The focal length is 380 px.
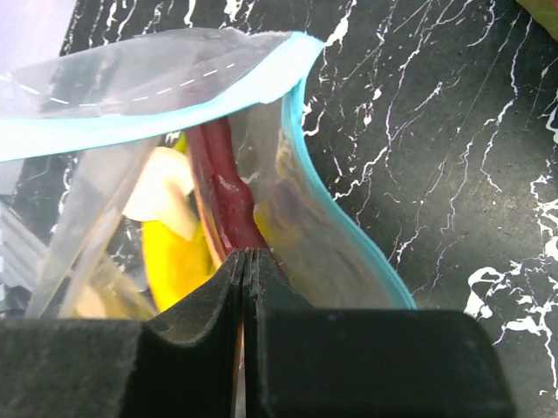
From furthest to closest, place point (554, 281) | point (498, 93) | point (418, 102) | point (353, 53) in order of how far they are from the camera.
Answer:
point (353, 53) → point (418, 102) → point (498, 93) → point (554, 281)

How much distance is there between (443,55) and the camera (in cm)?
28.8

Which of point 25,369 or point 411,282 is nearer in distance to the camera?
point 25,369

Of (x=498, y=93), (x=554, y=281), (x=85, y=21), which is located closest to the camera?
(x=554, y=281)

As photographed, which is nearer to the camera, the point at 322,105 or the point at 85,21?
the point at 322,105

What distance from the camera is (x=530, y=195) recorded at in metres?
0.258

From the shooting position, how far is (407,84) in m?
0.298

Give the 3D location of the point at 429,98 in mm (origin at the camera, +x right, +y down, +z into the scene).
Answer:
(114, -84, 290)

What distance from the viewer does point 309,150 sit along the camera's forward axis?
13.05 inches

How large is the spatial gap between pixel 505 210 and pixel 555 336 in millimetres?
86

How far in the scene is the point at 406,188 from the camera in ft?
0.963

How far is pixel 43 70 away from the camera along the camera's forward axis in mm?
494

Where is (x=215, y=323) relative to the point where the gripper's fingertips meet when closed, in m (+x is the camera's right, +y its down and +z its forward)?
(0.001, 0.003, -0.076)

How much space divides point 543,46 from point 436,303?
19.2cm

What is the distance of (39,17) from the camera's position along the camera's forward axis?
498 millimetres

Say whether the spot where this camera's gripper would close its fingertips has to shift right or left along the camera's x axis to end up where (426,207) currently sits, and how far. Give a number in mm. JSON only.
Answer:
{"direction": "right", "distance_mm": 123}

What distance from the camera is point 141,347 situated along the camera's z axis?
0.104ft

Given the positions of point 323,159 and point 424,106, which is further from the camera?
point 323,159

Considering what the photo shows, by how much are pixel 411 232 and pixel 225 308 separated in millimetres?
233

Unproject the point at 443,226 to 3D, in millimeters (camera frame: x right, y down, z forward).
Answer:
(120, 13, 280)

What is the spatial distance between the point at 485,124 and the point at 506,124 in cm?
1.3

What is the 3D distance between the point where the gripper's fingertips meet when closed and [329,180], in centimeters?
18.7

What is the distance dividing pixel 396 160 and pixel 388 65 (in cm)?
7.8

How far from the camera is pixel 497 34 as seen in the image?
0.273 m

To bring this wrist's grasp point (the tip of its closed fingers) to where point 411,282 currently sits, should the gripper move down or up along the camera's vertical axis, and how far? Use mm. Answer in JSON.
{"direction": "down", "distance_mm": 37}

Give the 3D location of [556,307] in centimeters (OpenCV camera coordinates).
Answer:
(18.0, 6.4, 24.7)

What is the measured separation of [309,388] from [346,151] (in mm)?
298
